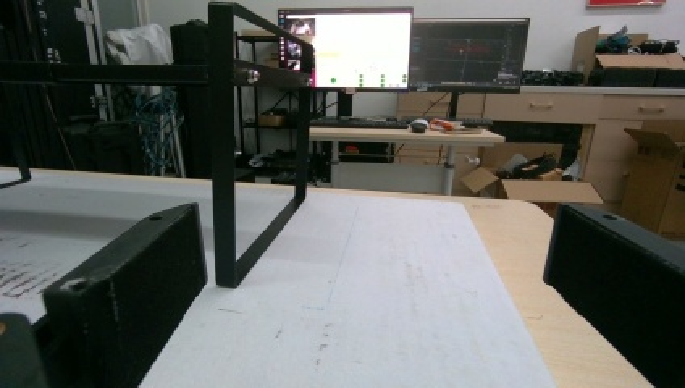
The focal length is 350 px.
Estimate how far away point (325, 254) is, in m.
0.299
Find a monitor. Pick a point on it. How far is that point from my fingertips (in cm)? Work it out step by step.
Where the fingertips would meet: at (369, 214), depth ≈ 11.2 cm
Monitor: at (467, 50), depth ≈ 156.7 cm
Ahead = object depth − fingertip depth = 156.7 − 11.2 = 145.5 cm
Right of the fingertips ≈ 55.4 cm
Down from the fingertips ≈ -64.5 cm
Total distance = √(ahead² + right² + down²) = √(145.5² + 55.4² + (-64.5)²) = 168.5 cm
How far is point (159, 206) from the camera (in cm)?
40.4
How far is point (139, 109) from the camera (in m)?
2.153
